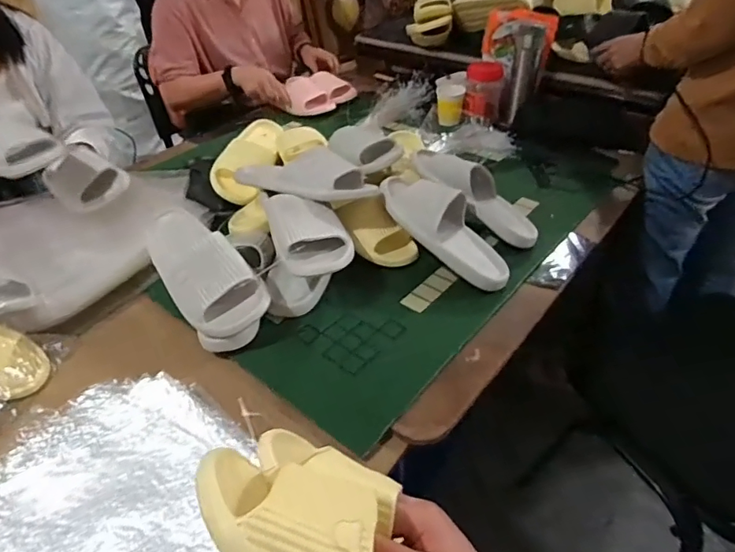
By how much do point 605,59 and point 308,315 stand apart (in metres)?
0.992

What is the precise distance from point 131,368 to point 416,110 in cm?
98.8

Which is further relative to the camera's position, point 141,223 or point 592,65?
point 592,65

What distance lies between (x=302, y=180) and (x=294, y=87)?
0.729m

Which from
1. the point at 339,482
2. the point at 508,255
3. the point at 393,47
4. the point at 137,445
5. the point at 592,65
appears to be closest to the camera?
the point at 339,482

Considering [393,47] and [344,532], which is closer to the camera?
[344,532]

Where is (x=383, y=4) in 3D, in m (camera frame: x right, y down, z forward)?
(0.065, -1.118, 2.057)

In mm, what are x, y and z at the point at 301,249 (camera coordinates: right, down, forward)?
(-97, -39, 727)

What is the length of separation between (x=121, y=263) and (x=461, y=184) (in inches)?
23.74

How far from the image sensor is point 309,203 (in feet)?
2.538

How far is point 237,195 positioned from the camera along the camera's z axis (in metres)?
0.976

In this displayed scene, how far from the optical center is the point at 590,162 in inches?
44.45

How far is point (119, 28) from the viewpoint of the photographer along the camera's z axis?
2449 mm

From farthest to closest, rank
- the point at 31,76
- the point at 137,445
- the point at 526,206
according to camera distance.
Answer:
the point at 31,76 → the point at 526,206 → the point at 137,445

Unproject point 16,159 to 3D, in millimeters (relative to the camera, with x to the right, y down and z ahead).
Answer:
(-566, -188, 800)

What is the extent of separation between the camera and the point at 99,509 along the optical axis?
20.58 inches

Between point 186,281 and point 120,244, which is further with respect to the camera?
point 120,244

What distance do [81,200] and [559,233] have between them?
88.4 cm

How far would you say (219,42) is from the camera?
5.054 feet

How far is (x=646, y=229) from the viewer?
1.151 meters

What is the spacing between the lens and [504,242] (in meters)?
0.882

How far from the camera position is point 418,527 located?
1.258 feet

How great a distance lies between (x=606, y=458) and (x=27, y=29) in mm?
1677
